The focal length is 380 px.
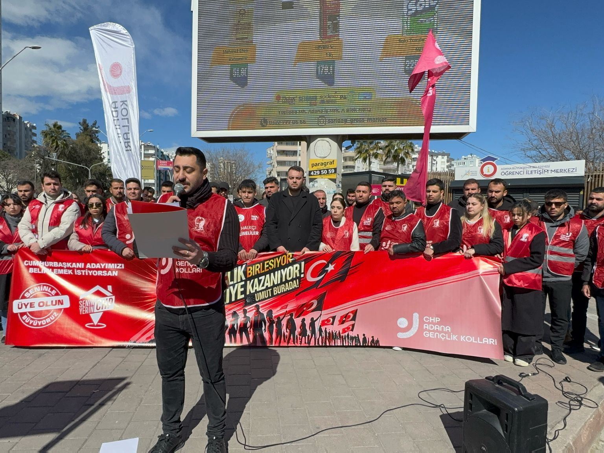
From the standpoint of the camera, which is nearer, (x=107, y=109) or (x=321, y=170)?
(x=107, y=109)

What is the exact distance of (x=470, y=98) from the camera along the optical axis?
12170 mm

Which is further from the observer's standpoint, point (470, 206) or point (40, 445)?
point (470, 206)

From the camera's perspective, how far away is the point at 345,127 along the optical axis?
12845 mm

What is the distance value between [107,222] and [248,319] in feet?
6.19

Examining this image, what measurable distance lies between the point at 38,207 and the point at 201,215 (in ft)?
10.9

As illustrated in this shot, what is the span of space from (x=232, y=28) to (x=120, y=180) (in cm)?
961

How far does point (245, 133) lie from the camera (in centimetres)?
1353

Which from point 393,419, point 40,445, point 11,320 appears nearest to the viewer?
point 40,445

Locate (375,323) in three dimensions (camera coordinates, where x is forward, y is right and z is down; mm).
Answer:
(4553, 850, 1130)

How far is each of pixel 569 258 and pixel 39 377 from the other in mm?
5823

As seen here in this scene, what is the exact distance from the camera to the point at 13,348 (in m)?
4.30

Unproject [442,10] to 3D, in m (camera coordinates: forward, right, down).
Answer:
(12.17, 4.35, -6.69)

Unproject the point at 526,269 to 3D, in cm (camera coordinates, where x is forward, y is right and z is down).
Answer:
(426, 240, 47)

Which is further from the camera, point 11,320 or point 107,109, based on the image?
point 107,109

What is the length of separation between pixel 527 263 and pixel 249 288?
3073mm

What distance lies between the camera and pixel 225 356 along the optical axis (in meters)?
4.20

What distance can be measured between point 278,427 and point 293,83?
12.0 metres

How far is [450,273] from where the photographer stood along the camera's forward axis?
4.43 meters

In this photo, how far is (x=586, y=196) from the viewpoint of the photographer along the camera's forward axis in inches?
704

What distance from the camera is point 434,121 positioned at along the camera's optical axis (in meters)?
12.5

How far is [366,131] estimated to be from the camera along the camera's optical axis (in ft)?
42.0

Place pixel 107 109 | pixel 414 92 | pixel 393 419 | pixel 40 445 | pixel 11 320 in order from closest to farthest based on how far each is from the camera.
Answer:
pixel 40 445
pixel 393 419
pixel 11 320
pixel 107 109
pixel 414 92
